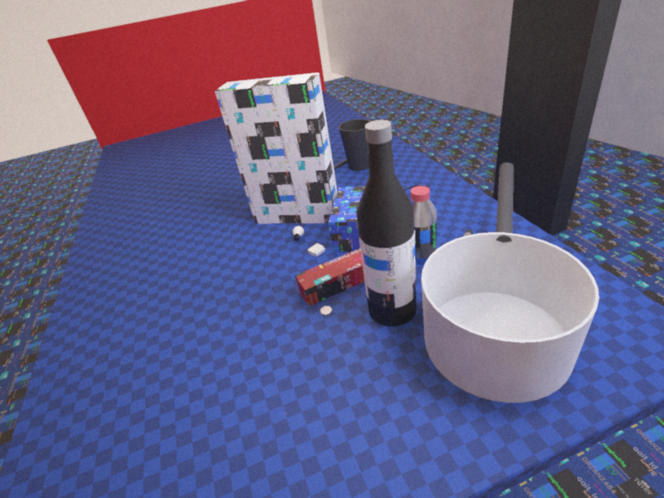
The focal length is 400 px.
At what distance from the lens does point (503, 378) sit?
464mm

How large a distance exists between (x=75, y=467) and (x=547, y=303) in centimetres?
66.5

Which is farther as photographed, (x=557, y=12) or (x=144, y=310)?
(x=557, y=12)

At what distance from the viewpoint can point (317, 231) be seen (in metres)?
0.85

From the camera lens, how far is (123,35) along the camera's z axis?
1391 mm

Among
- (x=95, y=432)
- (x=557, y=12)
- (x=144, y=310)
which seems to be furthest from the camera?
(x=557, y=12)

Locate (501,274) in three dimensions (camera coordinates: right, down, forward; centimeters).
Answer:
(25.7, 3.8, 61.0)

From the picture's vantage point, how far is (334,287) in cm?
68.0

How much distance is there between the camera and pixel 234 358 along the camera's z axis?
609 millimetres

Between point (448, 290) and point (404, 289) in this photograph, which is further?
point (448, 290)

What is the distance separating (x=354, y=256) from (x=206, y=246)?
35.4 centimetres

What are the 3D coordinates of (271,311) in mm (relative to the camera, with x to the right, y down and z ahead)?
(-101, 106, 678)

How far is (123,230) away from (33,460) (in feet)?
1.89

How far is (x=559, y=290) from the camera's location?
550 millimetres

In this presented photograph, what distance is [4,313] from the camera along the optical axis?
7.125ft

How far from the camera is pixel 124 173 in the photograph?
1.29 metres

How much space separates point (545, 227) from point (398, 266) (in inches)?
70.19
